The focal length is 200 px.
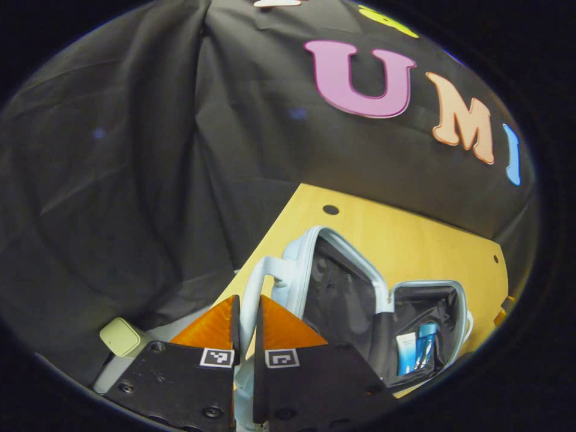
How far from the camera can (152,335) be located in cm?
60.2

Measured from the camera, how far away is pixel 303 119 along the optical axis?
0.553 m

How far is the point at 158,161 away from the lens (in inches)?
18.29

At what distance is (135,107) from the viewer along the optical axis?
314 millimetres

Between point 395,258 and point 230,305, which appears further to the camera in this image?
point 395,258

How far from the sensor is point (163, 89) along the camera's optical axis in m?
0.358

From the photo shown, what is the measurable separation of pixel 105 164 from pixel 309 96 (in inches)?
24.72

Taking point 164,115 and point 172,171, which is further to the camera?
point 172,171

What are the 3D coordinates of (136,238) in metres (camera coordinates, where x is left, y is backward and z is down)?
(0.470, -0.461, 0.081)

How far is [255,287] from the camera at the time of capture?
132mm

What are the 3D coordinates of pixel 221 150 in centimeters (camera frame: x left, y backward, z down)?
(23.7, -64.7, -28.2)

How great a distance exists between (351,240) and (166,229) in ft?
1.999

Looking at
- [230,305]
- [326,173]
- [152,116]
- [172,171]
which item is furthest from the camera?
[326,173]

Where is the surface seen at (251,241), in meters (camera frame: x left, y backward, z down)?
(0.188, -0.967, 0.150)

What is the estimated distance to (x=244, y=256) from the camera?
40.74 inches

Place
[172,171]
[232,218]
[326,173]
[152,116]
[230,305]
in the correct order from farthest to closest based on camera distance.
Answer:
1. [232,218]
2. [326,173]
3. [172,171]
4. [152,116]
5. [230,305]

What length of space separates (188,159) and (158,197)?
182mm

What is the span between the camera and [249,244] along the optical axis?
978 millimetres

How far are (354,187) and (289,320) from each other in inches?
25.40

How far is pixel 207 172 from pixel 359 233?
1.930 feet

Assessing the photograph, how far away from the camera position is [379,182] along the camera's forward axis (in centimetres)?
62.0

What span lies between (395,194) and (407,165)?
0.133 metres
